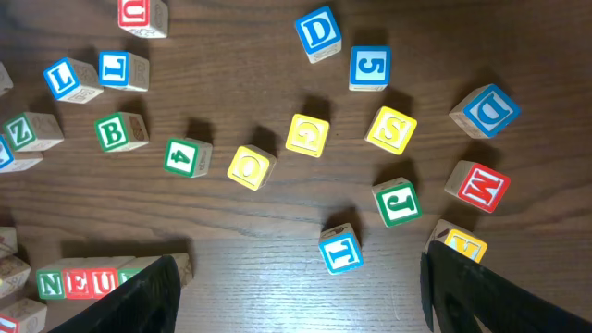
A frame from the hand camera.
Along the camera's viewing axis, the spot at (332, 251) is 25.1 cm out.
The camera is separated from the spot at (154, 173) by 30.3 cm.
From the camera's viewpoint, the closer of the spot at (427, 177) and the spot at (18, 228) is the spot at (427, 177).
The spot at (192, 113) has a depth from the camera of 29.2 cm.
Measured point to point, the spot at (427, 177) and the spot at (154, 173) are 26.2 cm apart.
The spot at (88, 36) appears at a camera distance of 30.2 cm.
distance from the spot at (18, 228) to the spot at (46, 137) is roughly 12.3 cm
